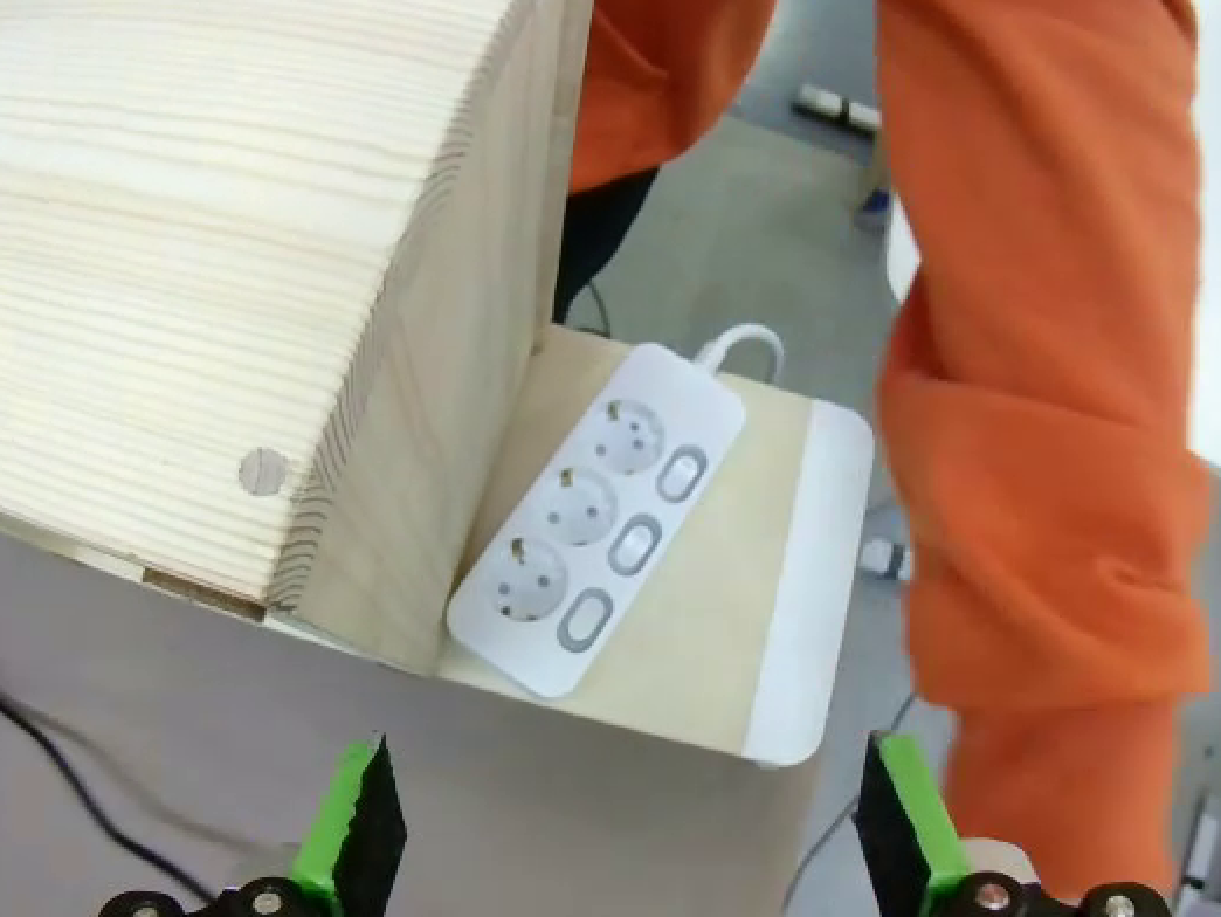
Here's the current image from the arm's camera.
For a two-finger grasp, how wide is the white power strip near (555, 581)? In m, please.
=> Around 0.072 meters across.
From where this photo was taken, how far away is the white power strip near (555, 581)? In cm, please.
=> It's 37.8 centimeters away.
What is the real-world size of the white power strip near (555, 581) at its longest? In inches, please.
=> It measures roughly 7.0 inches.
